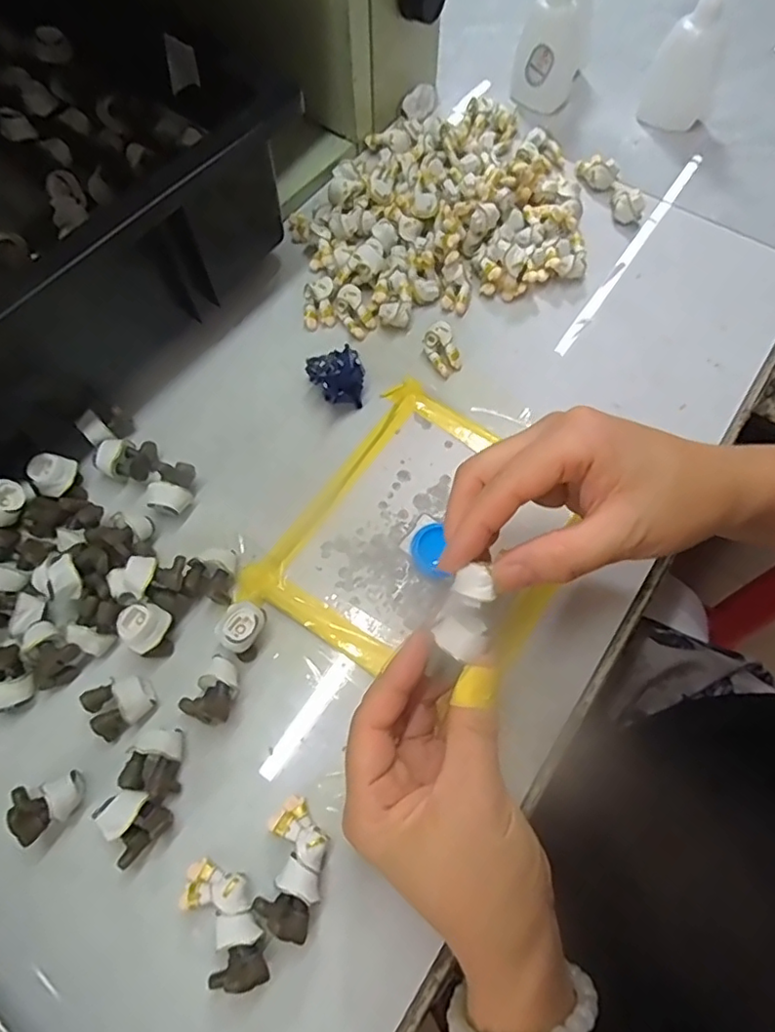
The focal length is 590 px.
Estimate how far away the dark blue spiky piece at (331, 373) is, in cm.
34.3
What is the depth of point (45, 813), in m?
0.24
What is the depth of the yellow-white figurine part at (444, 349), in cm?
35.4
